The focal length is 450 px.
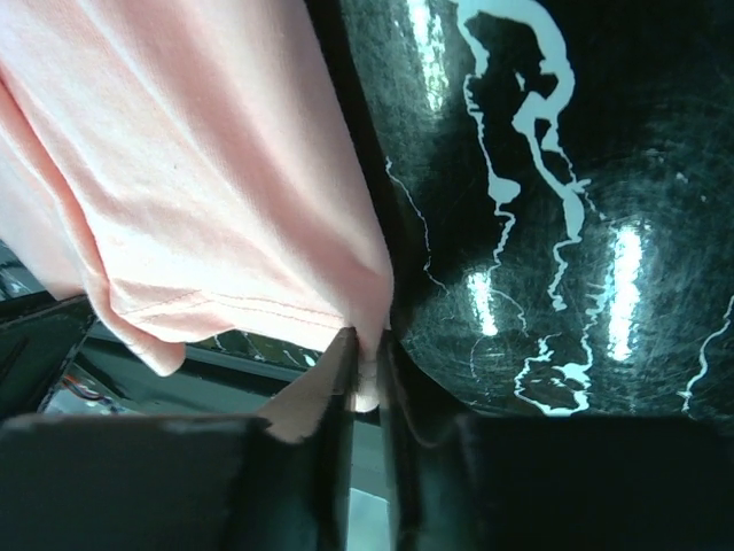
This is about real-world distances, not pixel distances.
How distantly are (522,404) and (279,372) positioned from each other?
127 mm

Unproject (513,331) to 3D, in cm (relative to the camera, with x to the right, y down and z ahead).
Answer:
(4.2, 1.5, 13.4)

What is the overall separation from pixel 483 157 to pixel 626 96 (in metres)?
0.028

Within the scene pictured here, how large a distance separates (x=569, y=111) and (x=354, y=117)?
0.045 meters

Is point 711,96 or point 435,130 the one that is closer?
point 711,96

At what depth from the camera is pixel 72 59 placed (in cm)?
11.4

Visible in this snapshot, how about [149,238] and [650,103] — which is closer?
[650,103]

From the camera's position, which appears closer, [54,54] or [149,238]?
[54,54]

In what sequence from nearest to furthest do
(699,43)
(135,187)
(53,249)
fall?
(699,43) → (135,187) → (53,249)

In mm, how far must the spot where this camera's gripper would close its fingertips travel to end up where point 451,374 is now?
39

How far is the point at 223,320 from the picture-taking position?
0.577ft

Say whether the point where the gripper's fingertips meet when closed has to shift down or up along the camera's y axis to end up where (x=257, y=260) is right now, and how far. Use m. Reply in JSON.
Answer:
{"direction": "up", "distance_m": 0.026}

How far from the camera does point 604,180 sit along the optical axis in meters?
0.088

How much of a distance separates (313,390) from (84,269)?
13.1 centimetres

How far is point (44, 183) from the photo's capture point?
0.154 metres

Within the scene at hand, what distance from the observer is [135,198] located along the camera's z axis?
0.141m

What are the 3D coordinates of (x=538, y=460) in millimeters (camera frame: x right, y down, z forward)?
(12, 13, 32)

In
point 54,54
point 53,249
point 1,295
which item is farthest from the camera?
point 1,295

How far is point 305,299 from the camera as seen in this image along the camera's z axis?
0.479ft

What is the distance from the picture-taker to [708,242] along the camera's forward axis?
0.089 metres

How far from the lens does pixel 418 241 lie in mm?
122

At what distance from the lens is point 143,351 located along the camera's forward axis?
19.8 cm

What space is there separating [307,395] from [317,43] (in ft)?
0.234

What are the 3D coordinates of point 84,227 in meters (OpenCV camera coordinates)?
(-0.104, -0.019, 0.161)

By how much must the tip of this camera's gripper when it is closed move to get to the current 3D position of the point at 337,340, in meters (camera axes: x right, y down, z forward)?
(-0.008, -0.002, -0.017)

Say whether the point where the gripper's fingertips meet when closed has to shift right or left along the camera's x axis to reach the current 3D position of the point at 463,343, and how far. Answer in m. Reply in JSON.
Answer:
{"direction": "right", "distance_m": 0.032}

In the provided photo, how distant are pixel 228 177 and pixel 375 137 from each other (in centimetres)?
4.0
